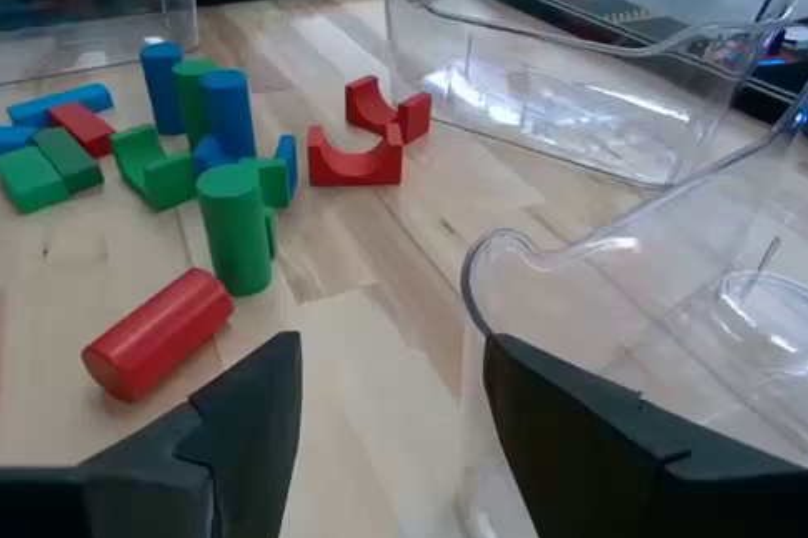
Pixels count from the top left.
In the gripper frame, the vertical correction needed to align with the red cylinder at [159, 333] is 5.3 centimeters down.
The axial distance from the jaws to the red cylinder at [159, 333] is 10.7 centimeters.
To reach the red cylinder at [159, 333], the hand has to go left.
